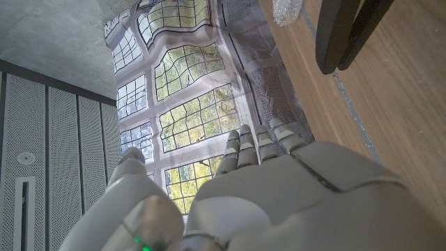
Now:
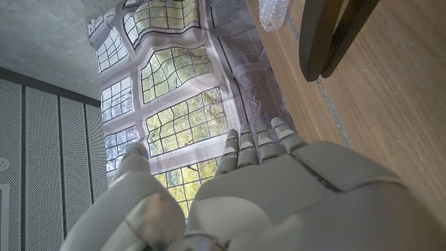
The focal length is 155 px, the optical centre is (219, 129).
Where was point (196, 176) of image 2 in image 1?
[208, 171]
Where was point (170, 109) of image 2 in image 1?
[182, 106]
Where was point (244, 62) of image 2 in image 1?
[255, 58]
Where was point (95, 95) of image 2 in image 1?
[110, 94]
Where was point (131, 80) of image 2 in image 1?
[145, 78]
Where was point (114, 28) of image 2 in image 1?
[129, 28]
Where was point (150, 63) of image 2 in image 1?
[163, 61]
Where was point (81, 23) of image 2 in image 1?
[98, 25]
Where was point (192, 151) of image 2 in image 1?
[204, 147]
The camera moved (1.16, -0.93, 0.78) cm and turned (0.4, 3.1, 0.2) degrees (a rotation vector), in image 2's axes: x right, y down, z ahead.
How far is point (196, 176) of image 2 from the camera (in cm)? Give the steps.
In image 1: (208, 171)
Lens distortion: small
Without the rotation = (208, 171) rotated by (-0.4, -3.1, -0.2) degrees = (200, 172)
Shift in x = 200 − 196 = 4 px, too small to triangulate
Depth ≈ 54.1 cm
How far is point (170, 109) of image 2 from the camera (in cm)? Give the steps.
In image 1: (182, 106)
Lens distortion: small
Without the rotation = (182, 106) rotated by (-0.4, -3.1, -0.2) degrees = (173, 107)
Shift in x = 173 − 170 = 3 px, too small to triangulate
Depth ≈ 61.5 cm
